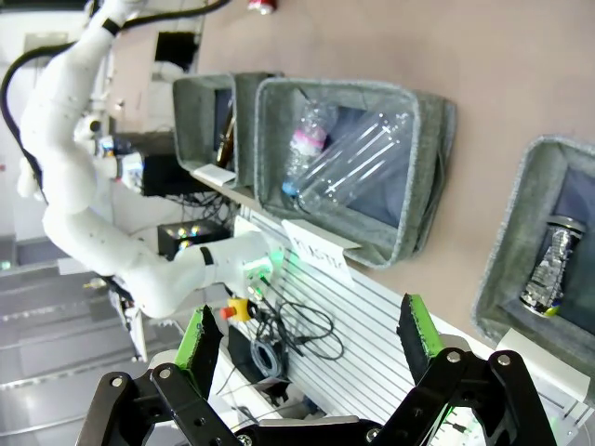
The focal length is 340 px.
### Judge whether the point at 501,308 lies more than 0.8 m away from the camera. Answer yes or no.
no

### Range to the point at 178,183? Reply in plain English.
Close to 1.80 m.

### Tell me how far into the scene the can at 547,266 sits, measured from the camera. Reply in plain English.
Looks like 0.29 m.

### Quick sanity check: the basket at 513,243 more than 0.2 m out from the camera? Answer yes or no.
yes

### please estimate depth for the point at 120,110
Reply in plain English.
I'd say 2.05 m.

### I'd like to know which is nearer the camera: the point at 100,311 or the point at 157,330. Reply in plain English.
The point at 157,330 is closer to the camera.

